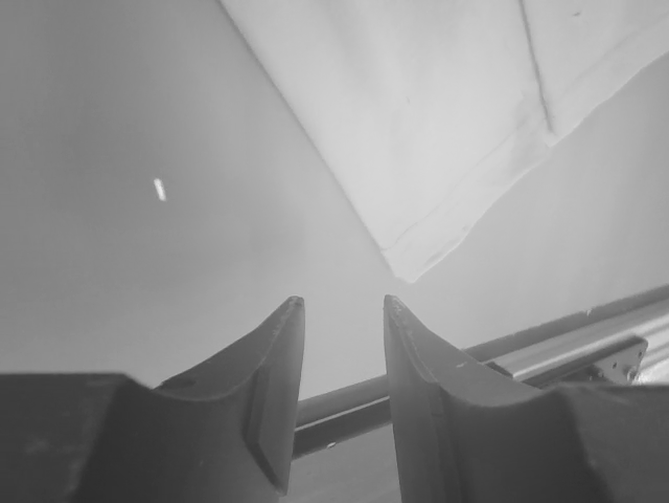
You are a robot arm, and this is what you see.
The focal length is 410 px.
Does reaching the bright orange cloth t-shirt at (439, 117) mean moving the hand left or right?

right

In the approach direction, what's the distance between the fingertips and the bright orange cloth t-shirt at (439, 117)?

roughly 3.2 inches

